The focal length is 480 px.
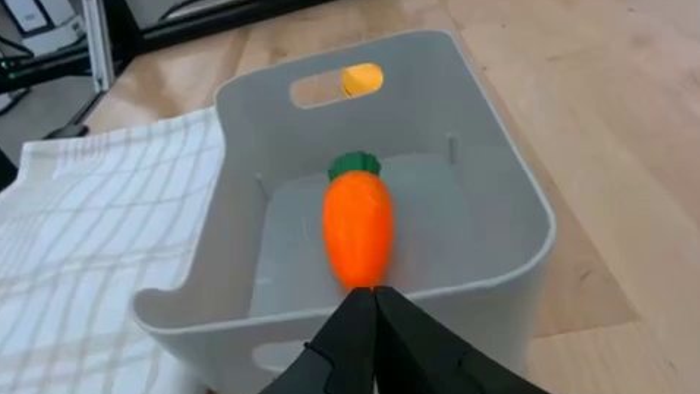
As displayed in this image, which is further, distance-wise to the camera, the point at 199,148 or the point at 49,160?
the point at 49,160

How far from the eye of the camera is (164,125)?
0.41m

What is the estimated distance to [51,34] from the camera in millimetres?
3367

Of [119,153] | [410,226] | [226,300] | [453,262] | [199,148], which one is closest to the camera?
[226,300]

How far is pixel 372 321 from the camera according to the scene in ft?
0.27

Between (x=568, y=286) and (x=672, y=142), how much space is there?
122 mm

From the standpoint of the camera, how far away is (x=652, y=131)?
11.25 inches

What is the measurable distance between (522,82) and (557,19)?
0.362ft

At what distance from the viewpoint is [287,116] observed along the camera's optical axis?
0.30 m

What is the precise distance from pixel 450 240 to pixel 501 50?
0.23 m

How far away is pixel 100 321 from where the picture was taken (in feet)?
0.76

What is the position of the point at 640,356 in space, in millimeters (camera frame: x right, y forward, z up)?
(110, 182, -61)

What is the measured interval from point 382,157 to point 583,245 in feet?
0.44

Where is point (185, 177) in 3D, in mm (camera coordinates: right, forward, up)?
(-121, 344, 14)

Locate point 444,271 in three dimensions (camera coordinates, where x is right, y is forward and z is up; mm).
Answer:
(46, 234, -37)

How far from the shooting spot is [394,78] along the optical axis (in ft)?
0.95

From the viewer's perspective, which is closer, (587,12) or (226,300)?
(226,300)

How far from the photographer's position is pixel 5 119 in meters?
3.17

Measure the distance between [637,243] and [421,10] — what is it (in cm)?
38.1

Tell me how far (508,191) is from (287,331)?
10.3 cm

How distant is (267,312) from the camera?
0.24m

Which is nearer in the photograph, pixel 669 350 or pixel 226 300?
pixel 669 350

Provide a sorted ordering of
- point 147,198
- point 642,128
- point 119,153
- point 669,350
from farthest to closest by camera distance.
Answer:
point 119,153 → point 147,198 → point 642,128 → point 669,350
